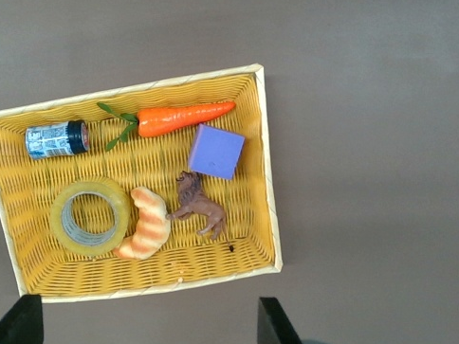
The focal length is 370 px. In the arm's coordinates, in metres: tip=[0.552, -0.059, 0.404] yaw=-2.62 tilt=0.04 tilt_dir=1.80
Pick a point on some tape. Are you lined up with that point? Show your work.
Tape: pixel (82, 242)
Spot straight below the gripper: (171, 169)
Gap right in the picture ≈ -0.132 m
Gap up in the picture ≈ -0.098 m
Picture right, in the arm's axes = (cos(yaw), sin(yaw)) = (cos(-2.62), sin(-2.62)) = (-0.867, -0.498)
Picture up, in the arm's axes = (-sin(yaw), cos(yaw)) = (0.498, -0.867)
Move = gap right · picture right + gap up · picture up = -0.132 · (-0.867, -0.498) + (-0.098) · (0.498, -0.867) = (0.066, 0.151) m
Goal = tip + move = (0.552, -0.059) + (0.066, 0.151) = (0.618, 0.092) m
Distance to move = √(0.066² + 0.151²) = 0.165 m
Lined up (within 0.02 m)? 0.165 ≥ 0.02, so no
